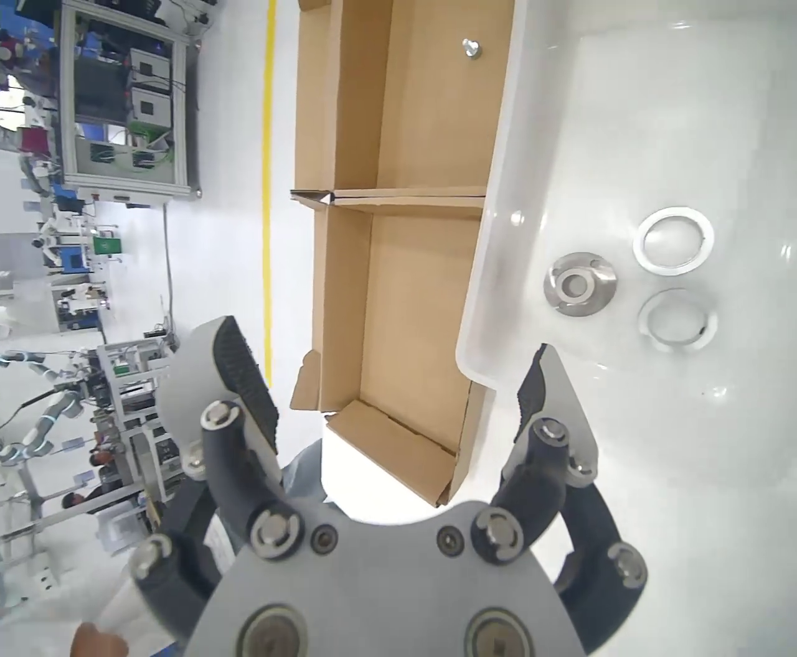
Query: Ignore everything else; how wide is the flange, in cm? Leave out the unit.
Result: 5.4
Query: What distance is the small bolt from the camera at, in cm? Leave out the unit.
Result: 27.0
